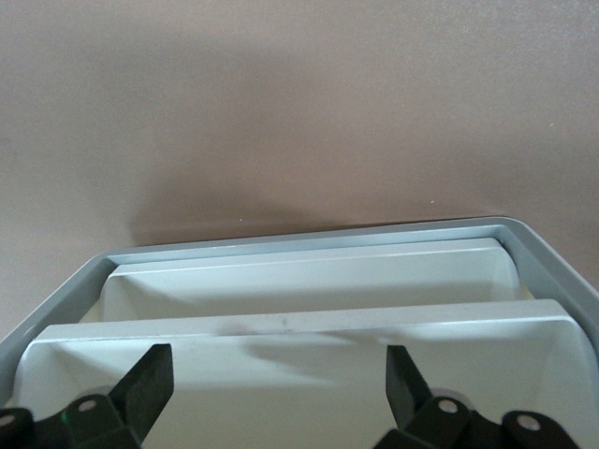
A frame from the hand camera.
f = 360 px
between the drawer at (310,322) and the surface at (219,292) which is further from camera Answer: surface at (219,292)
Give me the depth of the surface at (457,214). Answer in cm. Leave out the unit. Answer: 22.7
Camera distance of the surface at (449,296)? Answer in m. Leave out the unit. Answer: 0.220
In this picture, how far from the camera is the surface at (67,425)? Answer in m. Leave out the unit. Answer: 0.096
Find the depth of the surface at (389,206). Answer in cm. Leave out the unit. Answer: 22.9
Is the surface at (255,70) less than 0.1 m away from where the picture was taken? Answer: no
